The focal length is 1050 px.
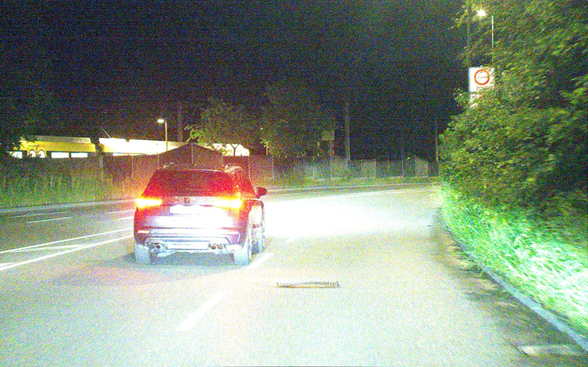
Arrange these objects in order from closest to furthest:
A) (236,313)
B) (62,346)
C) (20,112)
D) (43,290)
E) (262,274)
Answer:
(62,346) → (236,313) → (43,290) → (262,274) → (20,112)

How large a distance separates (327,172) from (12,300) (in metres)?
67.5

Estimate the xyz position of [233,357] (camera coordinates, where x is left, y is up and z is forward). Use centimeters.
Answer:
(48, -145, 864)

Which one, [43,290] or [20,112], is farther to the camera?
[20,112]

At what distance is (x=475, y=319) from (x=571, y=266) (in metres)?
1.84

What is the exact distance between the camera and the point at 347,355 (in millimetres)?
8794

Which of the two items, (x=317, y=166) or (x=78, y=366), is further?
(x=317, y=166)

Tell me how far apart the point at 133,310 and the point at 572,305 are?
4726mm

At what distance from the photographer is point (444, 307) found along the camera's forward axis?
38.9ft

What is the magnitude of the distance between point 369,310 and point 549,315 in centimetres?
208

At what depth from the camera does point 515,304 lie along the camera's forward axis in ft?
39.3

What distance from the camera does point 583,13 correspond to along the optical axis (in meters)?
12.1

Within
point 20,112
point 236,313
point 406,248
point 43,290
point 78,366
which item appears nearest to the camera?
point 78,366

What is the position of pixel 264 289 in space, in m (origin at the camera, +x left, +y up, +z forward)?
(0.36, -1.40, 13.54)

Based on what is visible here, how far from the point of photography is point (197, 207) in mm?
15139

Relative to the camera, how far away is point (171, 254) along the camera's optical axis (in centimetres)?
1532

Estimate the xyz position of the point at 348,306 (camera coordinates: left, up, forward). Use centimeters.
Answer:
(-64, -142, 1186)

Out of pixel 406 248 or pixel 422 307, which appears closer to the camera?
pixel 422 307

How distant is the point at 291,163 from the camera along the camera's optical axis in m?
72.8

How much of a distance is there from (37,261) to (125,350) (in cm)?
873

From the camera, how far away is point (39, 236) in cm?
2351

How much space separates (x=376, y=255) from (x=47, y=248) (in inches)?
249

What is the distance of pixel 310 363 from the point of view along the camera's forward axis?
844 cm
